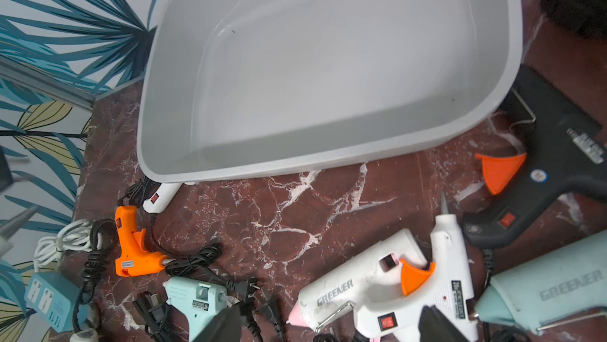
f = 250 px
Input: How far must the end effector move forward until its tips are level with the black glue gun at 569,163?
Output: approx. 13.6 cm
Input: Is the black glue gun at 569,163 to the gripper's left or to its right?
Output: right
